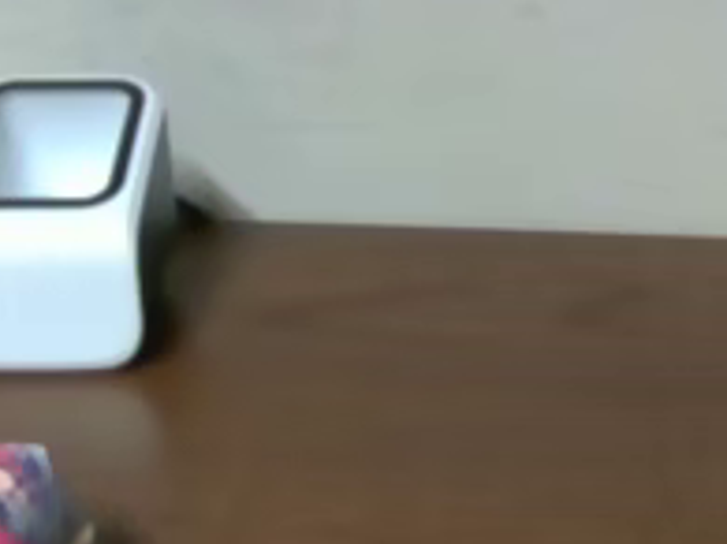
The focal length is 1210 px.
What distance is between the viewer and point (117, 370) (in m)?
0.498

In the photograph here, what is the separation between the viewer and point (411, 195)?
0.613 meters

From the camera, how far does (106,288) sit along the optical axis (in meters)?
0.479

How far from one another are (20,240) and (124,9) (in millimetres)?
166

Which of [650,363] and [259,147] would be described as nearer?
[650,363]

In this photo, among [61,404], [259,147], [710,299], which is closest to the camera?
[61,404]

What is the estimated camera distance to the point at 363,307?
537 millimetres

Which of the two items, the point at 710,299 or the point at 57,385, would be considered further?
the point at 710,299

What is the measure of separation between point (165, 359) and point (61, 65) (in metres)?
0.186

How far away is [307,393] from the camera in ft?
1.548

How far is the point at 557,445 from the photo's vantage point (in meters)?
0.428

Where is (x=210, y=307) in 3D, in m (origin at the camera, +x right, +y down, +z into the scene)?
(-0.066, 0.017, 0.544)

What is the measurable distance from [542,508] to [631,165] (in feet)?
0.792

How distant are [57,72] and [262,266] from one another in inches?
5.51

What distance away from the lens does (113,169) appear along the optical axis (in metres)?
0.501

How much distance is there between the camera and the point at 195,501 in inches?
16.23

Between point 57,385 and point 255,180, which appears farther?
point 255,180

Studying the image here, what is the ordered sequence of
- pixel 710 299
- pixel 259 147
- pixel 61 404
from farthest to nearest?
pixel 259 147 > pixel 710 299 > pixel 61 404

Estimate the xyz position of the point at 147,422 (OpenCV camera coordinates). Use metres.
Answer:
(-0.080, 0.057, 0.461)

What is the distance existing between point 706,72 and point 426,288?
16.4 centimetres

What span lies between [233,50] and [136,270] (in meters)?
0.160

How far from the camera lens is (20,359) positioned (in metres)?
0.492

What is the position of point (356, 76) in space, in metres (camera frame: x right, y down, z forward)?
(-0.002, -0.091, 0.592)
